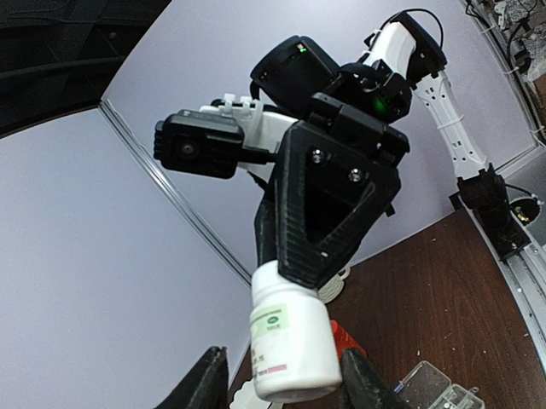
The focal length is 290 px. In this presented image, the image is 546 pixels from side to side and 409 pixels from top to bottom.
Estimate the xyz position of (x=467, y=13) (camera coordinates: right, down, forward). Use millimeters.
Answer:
(411, -441, 434)

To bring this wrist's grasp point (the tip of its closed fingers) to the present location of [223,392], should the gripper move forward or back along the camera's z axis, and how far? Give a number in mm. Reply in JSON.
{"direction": "back", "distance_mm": 21}

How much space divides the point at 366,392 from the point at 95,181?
0.898 metres

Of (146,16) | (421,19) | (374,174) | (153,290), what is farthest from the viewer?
(146,16)

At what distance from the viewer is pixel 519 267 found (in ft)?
1.225

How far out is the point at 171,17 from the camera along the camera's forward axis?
67.3 cm

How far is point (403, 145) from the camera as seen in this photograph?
0.149m

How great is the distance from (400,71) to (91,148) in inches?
35.17

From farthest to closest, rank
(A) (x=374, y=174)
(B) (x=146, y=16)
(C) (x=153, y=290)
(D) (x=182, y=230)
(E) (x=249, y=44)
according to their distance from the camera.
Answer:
(B) (x=146, y=16) → (D) (x=182, y=230) → (C) (x=153, y=290) → (E) (x=249, y=44) → (A) (x=374, y=174)

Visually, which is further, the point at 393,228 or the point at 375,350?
the point at 393,228

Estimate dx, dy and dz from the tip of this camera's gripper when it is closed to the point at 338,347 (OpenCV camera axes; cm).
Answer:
(9.7, 17.7, 35.8)

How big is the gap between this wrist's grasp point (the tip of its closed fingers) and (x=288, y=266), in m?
0.035

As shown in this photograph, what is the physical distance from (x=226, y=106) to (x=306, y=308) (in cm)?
13.2

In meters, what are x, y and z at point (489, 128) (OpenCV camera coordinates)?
(0.533, -0.218, 0.583)

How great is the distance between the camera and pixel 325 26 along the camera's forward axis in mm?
597

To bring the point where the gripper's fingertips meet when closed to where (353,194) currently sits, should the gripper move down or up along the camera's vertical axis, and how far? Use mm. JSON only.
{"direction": "up", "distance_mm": 62}

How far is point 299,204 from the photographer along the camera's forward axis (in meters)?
0.119

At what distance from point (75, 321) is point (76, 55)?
8.724 ft

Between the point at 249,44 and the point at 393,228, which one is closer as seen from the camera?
the point at 249,44

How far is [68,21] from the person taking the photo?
1.562 meters

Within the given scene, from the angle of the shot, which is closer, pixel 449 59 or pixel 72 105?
pixel 449 59

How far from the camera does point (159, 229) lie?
2.778 feet

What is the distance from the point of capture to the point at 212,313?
822 millimetres

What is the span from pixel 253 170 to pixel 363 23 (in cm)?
61.1

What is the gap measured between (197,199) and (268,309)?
897mm

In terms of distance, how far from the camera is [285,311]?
91 millimetres

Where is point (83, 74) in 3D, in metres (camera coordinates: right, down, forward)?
(-2.118, -1.483, 2.323)
